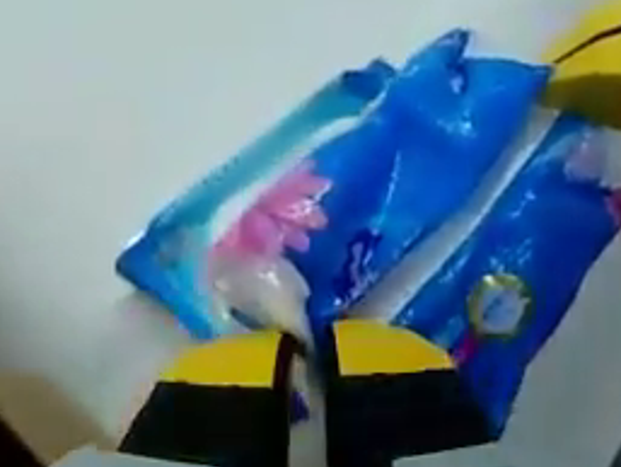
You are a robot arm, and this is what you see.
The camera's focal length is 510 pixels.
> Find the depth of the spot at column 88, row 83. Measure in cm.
It's 26.8 cm away.
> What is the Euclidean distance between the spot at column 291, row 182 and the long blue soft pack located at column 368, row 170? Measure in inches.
Straight line: 0.8 in.
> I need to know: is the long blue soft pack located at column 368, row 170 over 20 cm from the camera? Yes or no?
no
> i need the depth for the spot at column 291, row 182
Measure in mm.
Approximately 122 mm.
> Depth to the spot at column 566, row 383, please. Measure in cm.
About 26.4 cm.
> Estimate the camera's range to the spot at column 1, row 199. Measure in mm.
238 mm or so.
